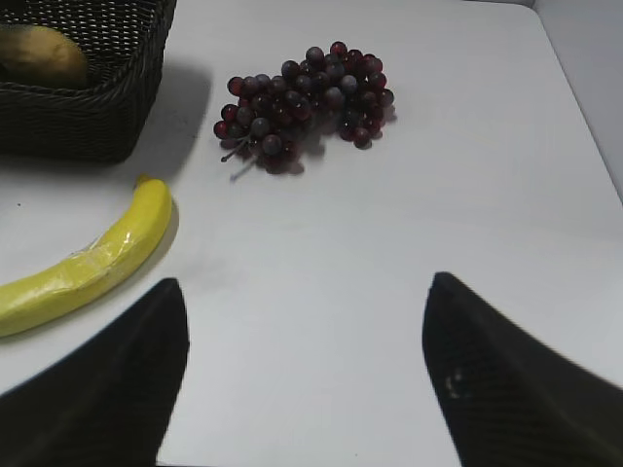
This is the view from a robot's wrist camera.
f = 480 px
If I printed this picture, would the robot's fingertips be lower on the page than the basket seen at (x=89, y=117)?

yes

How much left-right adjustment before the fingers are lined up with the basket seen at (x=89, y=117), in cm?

left 17.4 centimetres

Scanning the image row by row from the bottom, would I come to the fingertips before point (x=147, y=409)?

no

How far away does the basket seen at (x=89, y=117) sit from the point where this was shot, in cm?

39.2 centimetres

